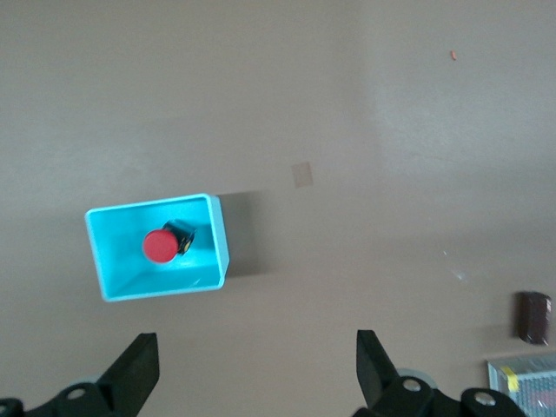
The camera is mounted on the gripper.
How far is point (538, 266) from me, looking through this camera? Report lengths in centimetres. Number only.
42.8
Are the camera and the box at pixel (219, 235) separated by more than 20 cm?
Yes.
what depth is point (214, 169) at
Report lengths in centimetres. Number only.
43.1
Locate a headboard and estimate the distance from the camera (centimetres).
No headboard in this image.
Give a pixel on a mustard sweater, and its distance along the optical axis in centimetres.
Not in frame.
